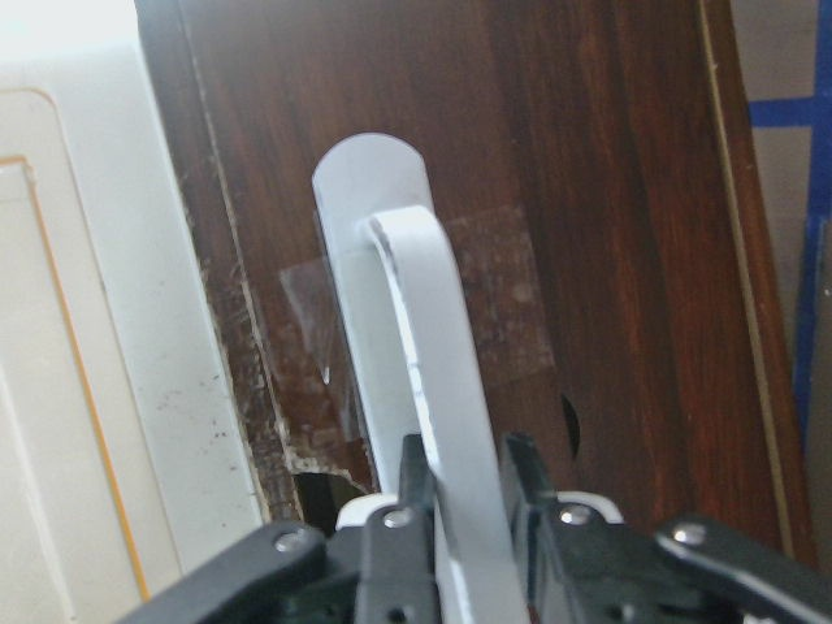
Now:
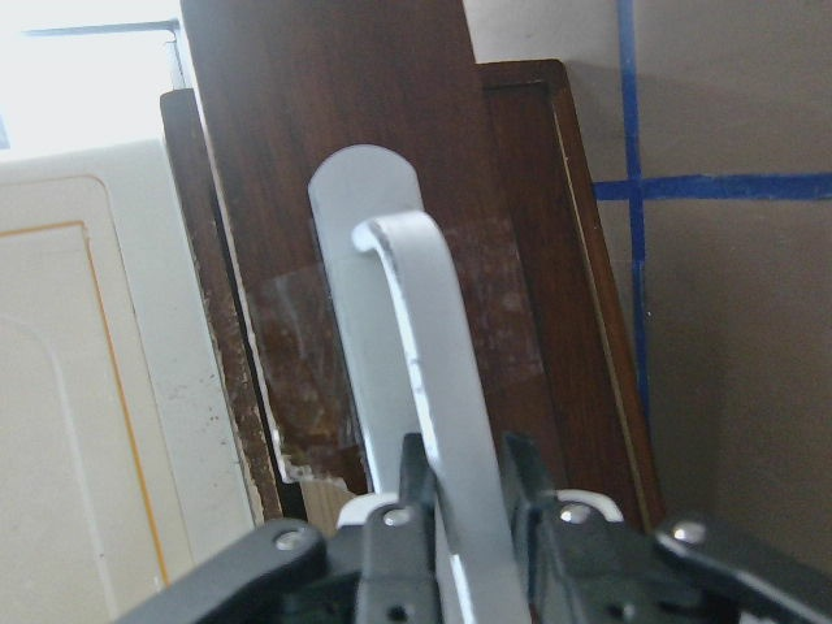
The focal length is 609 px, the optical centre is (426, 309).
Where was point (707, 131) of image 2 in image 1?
out of view
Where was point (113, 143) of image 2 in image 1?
[65, 41]
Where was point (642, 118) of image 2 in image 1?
out of view
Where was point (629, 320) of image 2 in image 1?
[789, 298]
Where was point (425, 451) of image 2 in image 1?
moved
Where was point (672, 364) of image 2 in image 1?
out of view
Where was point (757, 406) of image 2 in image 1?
out of view
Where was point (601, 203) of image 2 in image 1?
[760, 132]
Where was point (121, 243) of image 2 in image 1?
[82, 190]
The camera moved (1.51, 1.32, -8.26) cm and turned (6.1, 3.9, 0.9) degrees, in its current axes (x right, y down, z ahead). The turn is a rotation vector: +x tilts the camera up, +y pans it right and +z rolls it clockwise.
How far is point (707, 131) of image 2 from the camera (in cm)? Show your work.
Match in image 1: out of view, so can't triangulate
Depth by eye: about 25.1 cm
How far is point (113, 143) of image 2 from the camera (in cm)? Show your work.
Match in image 1: (65, 41)
Lens distortion: small
Corrected for the turn = (65, 41) rotated by (-6.1, -3.9, -0.9) degrees = (19, 111)
Shift in x = 19 - 113 = -94 px
Pixels from centre = 19 - 426 = -407 px
Depth = (focal length * move right - pixels from centre * move ahead) / shift = (609 * 1.51 - (-407) * (-8.26)) / (-94) = (919.59 - 3361.82) / (-94) = -2442.23 / (-94) = 26.0 cm
